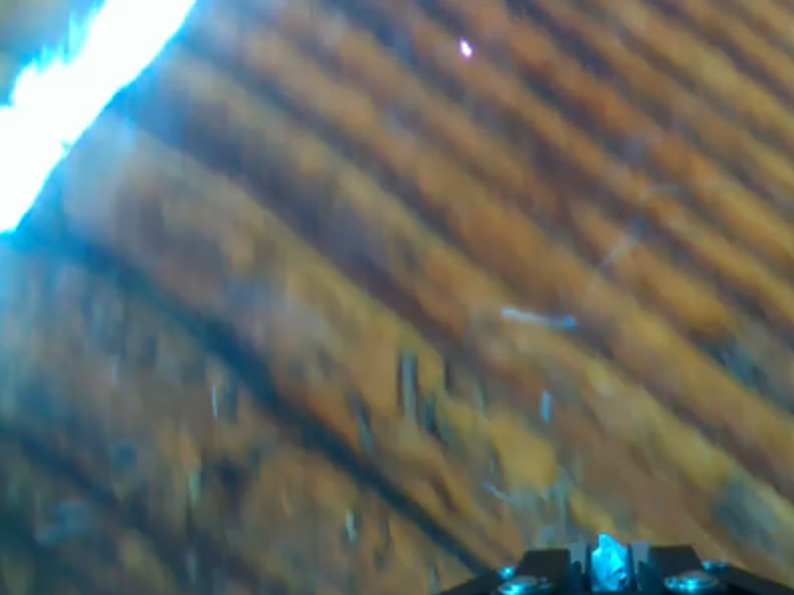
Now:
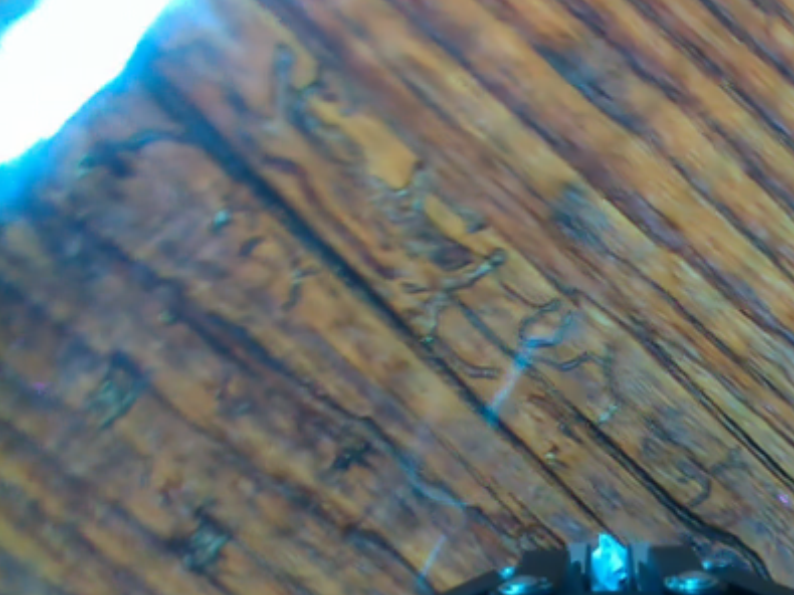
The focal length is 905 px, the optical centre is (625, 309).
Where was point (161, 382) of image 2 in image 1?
out of view
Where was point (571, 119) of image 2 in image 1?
[736, 415]
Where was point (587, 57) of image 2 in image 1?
[752, 346]
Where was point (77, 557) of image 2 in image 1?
out of view
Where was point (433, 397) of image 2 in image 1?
out of view
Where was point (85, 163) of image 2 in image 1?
[203, 487]
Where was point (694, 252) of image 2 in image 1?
out of view
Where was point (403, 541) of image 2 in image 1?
out of view
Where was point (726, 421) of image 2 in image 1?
out of view
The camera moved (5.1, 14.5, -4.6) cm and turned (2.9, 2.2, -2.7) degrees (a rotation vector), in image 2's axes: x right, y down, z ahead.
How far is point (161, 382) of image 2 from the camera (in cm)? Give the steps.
Match in image 1: out of view, so can't triangulate
Estimated depth ≈ 40.6 cm
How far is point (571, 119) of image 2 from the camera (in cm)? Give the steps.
Match in image 1: (736, 415)
Lens distortion: small
Without the rotation = (736, 415) rotated by (-2.9, -2.2, 2.7) degrees = (695, 466)
Parallax in y = 466 − 119 = 347 px
Pixels from centre = 466 − 309 = 157 px
Depth = (focal length × move down − pixels from centre × move ahead) / parallax = (905 × 14.5 − 157 × (-4.6)) / 347 = (13122.5 − (-722.2)) / 347 = 13844.7 / 347 = 39.9 cm
